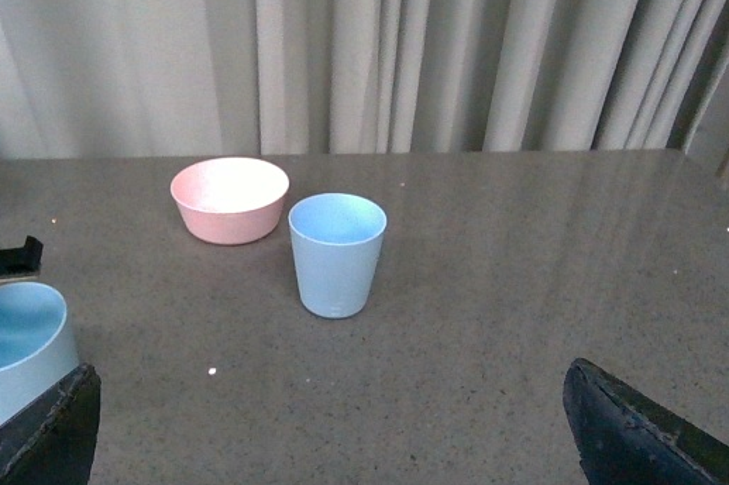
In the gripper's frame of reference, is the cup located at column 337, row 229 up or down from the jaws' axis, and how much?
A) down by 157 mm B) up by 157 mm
A
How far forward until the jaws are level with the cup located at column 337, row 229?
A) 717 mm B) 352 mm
B
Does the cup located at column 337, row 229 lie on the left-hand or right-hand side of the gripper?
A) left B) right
B
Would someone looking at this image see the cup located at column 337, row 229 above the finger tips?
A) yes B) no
A
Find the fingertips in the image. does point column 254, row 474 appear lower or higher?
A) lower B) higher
A
